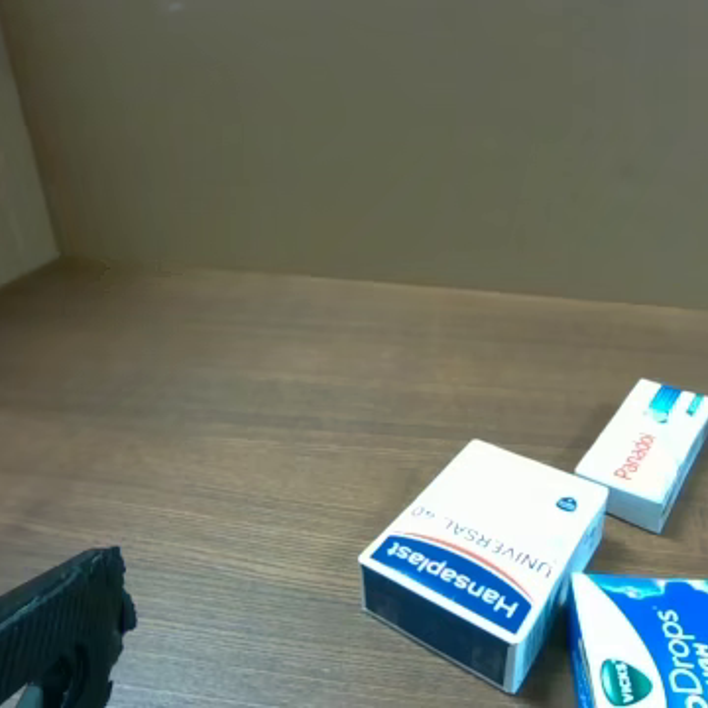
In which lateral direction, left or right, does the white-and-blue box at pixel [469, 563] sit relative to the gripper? Right.
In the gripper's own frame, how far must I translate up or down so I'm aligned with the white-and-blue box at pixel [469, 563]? Down: 13.0 centimetres.
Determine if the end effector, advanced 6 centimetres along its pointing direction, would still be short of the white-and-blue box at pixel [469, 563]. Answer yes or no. Yes.
